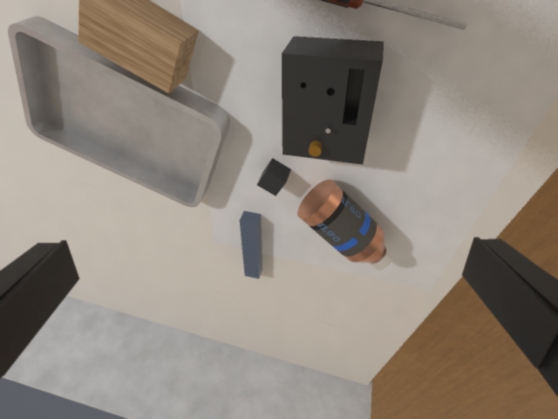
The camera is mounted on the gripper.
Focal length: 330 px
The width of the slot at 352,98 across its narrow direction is 1.2 centimetres.
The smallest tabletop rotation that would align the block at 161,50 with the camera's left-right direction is 26 deg.
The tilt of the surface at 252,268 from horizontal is 0 deg.
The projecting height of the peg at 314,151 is 0.9 centimetres.
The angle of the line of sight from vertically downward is 45 deg.
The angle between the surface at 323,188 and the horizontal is 90 deg.
